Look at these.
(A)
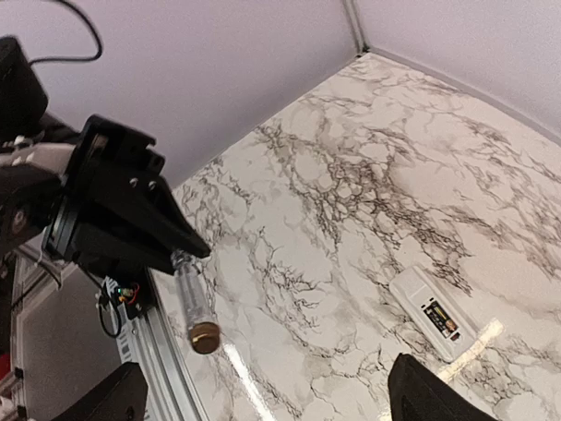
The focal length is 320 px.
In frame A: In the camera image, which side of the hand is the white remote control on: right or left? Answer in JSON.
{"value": "right"}

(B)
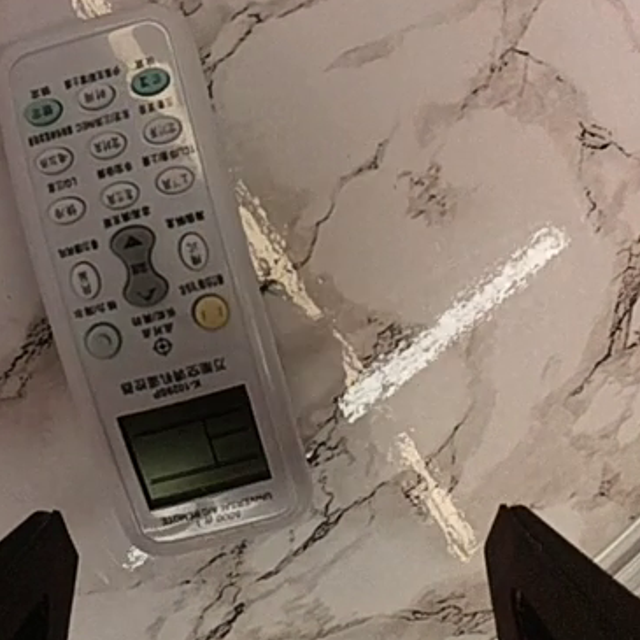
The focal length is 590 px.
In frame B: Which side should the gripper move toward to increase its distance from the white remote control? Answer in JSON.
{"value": "right"}

